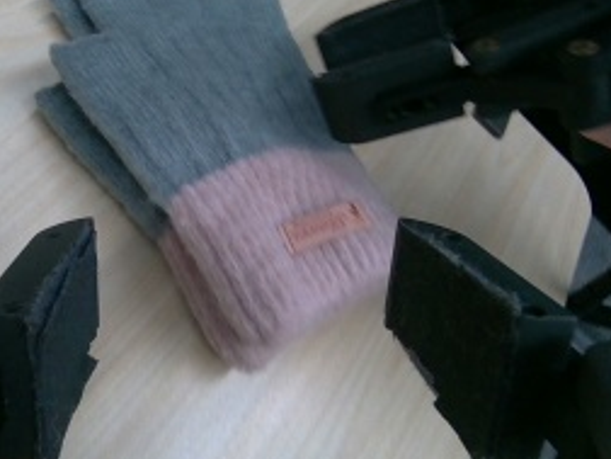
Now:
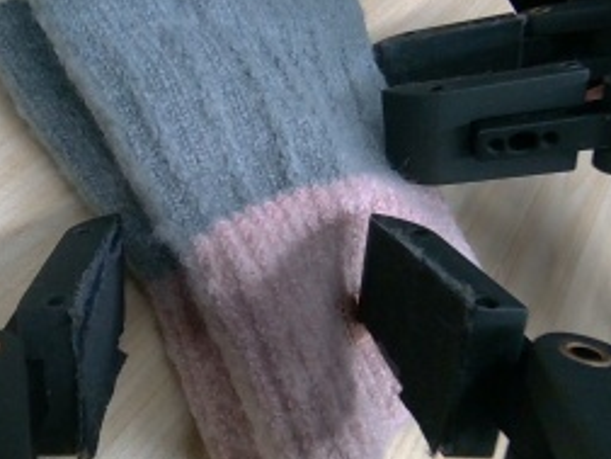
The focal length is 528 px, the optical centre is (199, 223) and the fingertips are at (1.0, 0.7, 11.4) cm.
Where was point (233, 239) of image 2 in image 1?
[194, 194]
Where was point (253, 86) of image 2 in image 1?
[201, 108]
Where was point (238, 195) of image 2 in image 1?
[199, 171]
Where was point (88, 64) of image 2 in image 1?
[101, 113]
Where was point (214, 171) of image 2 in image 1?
[182, 160]
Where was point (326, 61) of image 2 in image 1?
[261, 90]
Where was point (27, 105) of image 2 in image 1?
[73, 144]
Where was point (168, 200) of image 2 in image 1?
[155, 180]
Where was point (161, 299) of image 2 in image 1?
[165, 247]
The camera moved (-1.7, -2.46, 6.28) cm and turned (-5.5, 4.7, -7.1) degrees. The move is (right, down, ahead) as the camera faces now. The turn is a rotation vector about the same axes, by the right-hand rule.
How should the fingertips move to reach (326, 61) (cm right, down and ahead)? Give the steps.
Match in image 1: (261, 90)
Lens distortion: small
Without the rotation = (261, 90) rotated by (5.5, -4.7, 7.1) degrees = (238, 42)
Parallax in x = 238 - 326 = -88 px
Pixels from centre = 238 - 199 = 39 px
Depth = (focal length * move right - pixels from centre * move ahead) / parallax = (528 * (-1.7) - 39 * 6.28) / (-88) = (-897.6 - 244.92) / (-88) = -1142.52 / (-88) = 13.0 cm
Right of the camera = (x - centre x) * depth / focal length = (326 - 199) * 13.0 / 528 = 3.1 cm
Down from the camera = (y - centre y) * depth / focal length = (61 - 223) * 13.0 / 528 = -4.0 cm
Offset = (right, down, depth) - fingertips = (3.1, -4.0, 13.0) - (1.0, 0.7, 11.4) = (2.1, -4.7, 1.6) cm
Between the fingers? no
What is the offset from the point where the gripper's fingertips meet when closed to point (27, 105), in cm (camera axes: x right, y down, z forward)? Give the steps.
Match in image 1: (73, 144)
Lens distortion: small
Without the rotation = (73, 144) rotated by (5.5, -4.7, 7.1) degrees = (38, 70)
Parallax in y = 70 - 105 = -35 px
Pixels from centre = 70 - 223 = -153 px
Depth = (focal length * move down - pixels from centre * move ahead) / parallax = (528 * (-2.46) - (-153) * 6.28) / (-35) = (-1298.88 - (-960.84)) / (-35) = -338.04 / (-35) = 9.7 cm
Right of the camera = (x - centre x) * depth / focal length = (27 - 199) * 9.7 / 528 = -3.2 cm
Down from the camera = (y - centre y) * depth / focal length = (105 - 223) * 9.7 / 528 = -2.2 cm
Offset = (right, down, depth) - fingertips = (-3.2, -2.2, 9.7) - (1.0, 0.7, 11.4) = (-4.2, -2.9, -1.7) cm
Between the fingers? no
